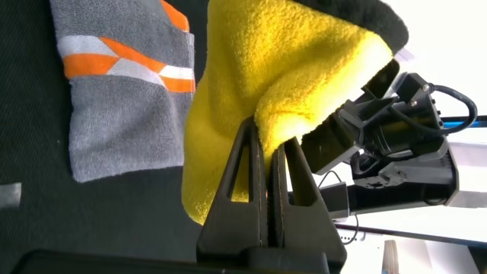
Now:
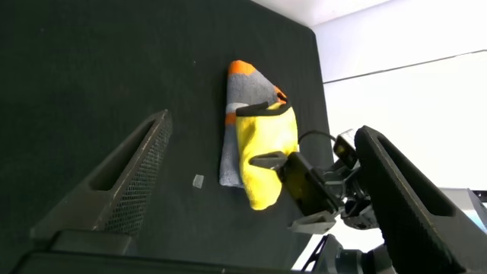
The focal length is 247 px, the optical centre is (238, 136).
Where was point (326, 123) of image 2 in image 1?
hidden
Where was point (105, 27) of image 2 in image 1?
out of view
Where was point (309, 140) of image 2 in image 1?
hidden
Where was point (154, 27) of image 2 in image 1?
out of view
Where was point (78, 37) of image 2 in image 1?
out of view
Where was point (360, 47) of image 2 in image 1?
out of view
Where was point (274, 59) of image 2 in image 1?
out of view
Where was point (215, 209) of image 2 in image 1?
[68, 227]
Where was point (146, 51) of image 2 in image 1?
out of view
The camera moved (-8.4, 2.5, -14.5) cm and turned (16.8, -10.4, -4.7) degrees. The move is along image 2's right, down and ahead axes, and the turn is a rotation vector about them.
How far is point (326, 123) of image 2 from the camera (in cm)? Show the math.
Same point in image 1: hidden, so can't triangulate
Depth ≈ 86.0 cm
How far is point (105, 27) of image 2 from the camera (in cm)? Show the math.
Same point in image 1: out of view, so can't triangulate
Depth ≈ 24.1 cm
